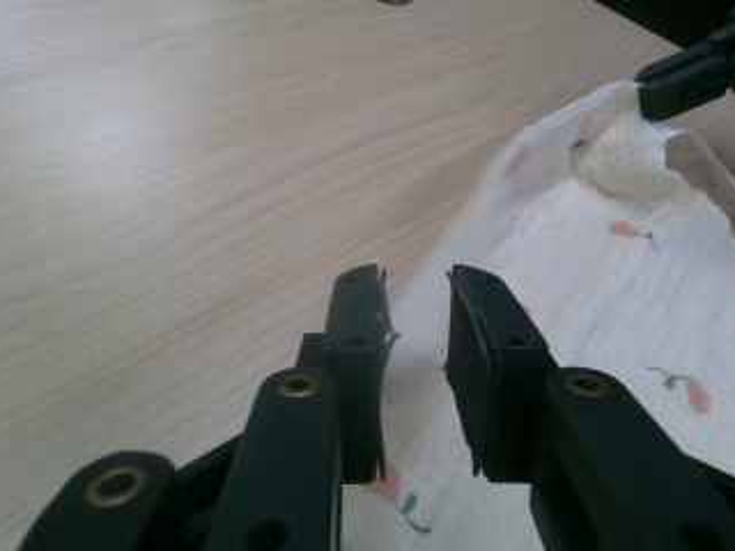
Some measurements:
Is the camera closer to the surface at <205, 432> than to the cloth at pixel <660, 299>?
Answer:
yes
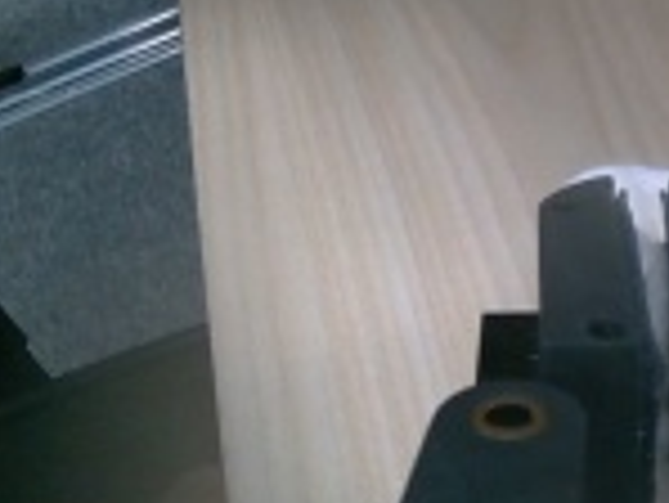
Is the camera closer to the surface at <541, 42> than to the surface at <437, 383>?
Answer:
no
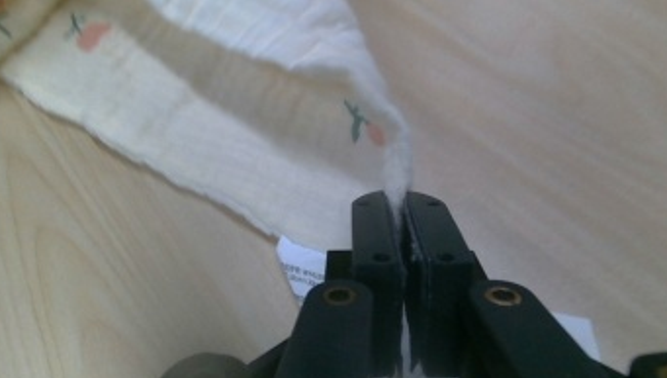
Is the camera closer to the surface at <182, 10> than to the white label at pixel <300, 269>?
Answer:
no
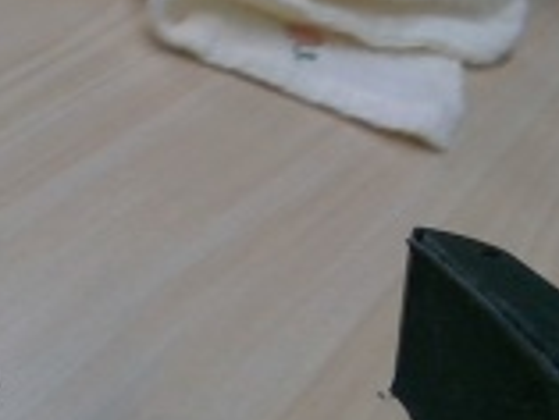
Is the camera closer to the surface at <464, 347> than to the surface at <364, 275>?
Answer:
yes
